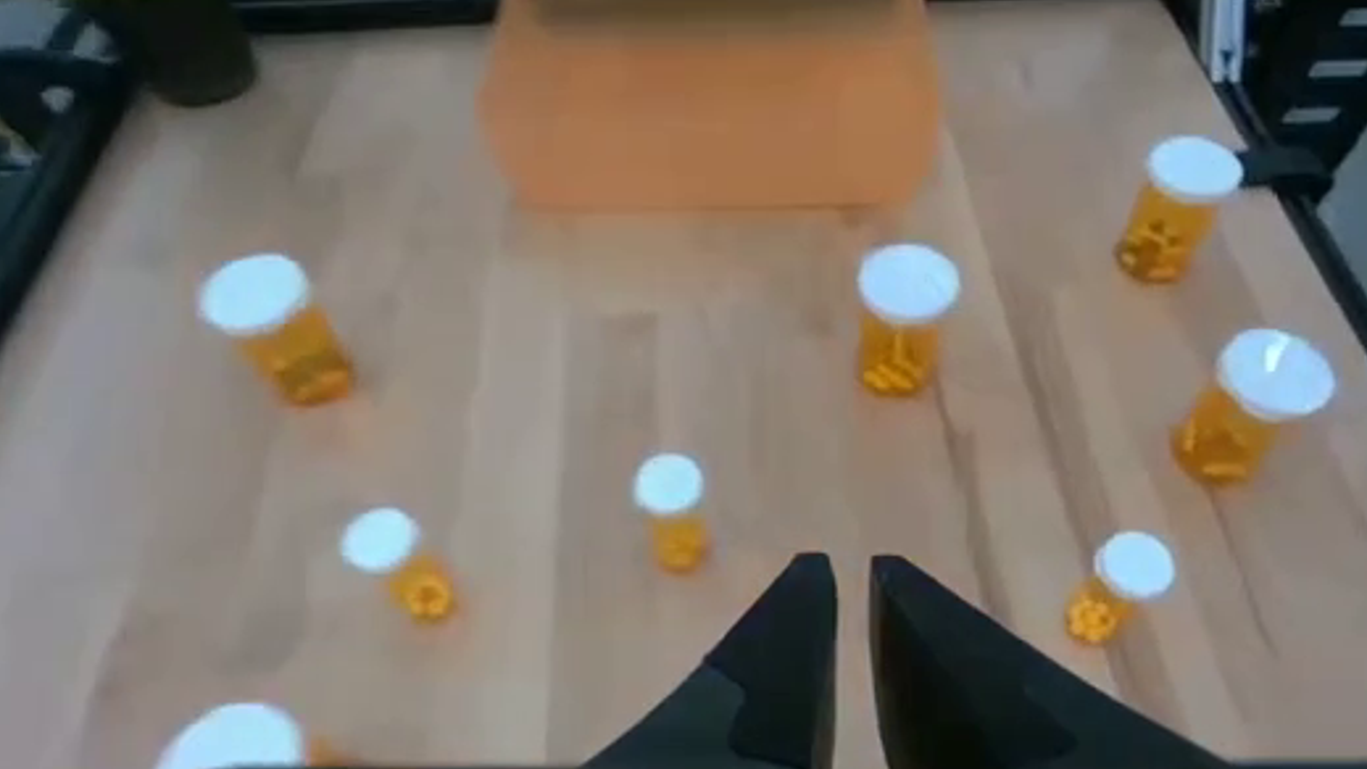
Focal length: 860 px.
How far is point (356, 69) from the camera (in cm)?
57.4
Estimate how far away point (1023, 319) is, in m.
0.46
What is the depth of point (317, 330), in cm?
40.2
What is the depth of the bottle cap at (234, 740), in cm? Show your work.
Real span ≈ 4.3 cm
Opposite edges: (161, 753), (298, 729)
Span in the image = √((298 - 161)² + (753 - 729)²) = 139 px
Distance = focal length · real span / span in the image = 860 · 4.3 / 139 = 26.6 cm
